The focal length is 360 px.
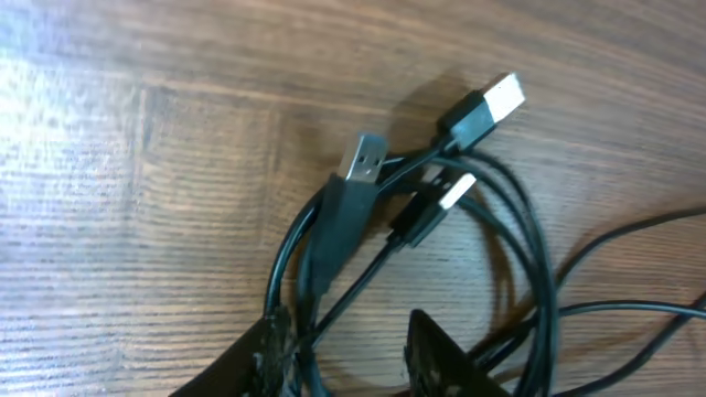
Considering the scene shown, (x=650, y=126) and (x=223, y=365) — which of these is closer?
(x=223, y=365)

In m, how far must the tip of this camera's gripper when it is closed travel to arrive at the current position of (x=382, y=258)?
0.032

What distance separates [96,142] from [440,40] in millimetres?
110

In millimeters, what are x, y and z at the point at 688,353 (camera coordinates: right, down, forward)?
(180, 83, 191)

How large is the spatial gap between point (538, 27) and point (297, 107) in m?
0.099

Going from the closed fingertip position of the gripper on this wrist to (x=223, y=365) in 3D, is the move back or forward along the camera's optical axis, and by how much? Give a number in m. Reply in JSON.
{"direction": "back", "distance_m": 0.033}

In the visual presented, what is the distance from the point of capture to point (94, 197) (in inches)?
3.78

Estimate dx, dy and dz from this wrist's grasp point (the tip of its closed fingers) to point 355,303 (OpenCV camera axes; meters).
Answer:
(0.002, 0.003, 0.030)

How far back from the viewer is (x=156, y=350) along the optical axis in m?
0.106

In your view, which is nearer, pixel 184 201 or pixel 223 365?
pixel 223 365

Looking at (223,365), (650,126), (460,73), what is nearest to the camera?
(223,365)

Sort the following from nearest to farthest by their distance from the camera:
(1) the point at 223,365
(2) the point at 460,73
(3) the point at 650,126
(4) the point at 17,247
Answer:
(1) the point at 223,365 → (4) the point at 17,247 → (2) the point at 460,73 → (3) the point at 650,126

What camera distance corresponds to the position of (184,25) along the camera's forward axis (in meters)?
0.098

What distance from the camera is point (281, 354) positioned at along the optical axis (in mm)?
85

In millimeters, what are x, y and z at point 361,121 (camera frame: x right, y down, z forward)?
(2, -25, 117)

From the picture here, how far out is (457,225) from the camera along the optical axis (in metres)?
0.134

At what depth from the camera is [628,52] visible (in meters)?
0.151

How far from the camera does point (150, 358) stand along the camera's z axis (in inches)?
4.17

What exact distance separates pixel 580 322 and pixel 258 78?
17.0 centimetres

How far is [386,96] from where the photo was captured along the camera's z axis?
119 millimetres

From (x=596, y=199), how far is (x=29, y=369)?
8.20 inches

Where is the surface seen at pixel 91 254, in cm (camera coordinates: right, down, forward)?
(-7.2, 1.5, 9.8)

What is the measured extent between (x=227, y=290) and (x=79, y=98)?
6.6 centimetres

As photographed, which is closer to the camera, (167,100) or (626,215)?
(167,100)

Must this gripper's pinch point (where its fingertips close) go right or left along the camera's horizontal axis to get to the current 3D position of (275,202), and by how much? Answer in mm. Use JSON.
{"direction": "left", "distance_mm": 23}

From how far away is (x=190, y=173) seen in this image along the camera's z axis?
0.103 meters

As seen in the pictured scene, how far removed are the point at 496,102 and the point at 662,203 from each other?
0.118 metres
